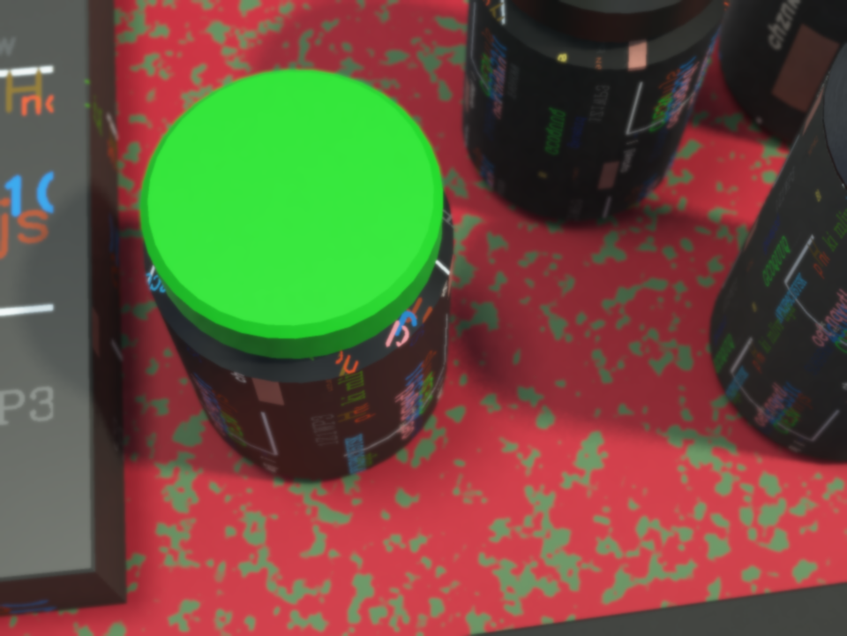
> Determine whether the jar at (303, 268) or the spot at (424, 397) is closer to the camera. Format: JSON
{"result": "jar at (303, 268)"}
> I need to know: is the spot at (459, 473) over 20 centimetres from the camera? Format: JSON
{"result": true}
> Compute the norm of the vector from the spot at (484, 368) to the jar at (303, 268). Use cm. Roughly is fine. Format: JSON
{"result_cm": 11}
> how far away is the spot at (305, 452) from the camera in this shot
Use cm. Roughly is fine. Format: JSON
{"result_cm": 33}
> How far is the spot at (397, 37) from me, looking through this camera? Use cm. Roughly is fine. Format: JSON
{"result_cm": 41}
